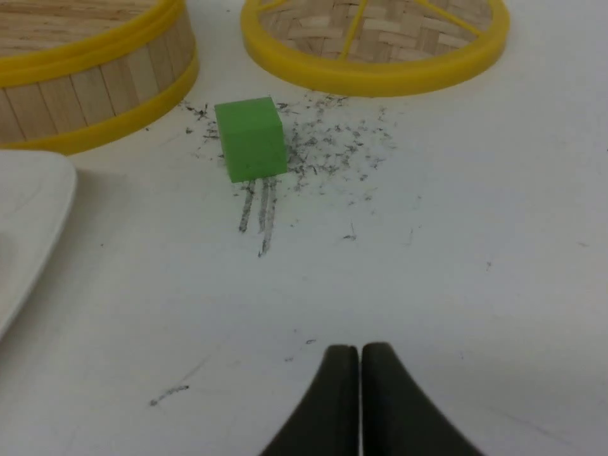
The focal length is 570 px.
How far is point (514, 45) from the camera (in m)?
0.46
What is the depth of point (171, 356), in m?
0.25
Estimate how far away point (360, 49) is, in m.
0.41
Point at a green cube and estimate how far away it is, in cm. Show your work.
Pixel: (250, 125)
Edge pixels: (245, 100), (259, 177)
Apparent size = √((259 - 245)² + (177 - 100)²) = 78 px
True size ≈ 4.5 cm
Distance from the camera = focal length × true size / apparent size = 570 × 4.5 / 78 = 32.9 cm
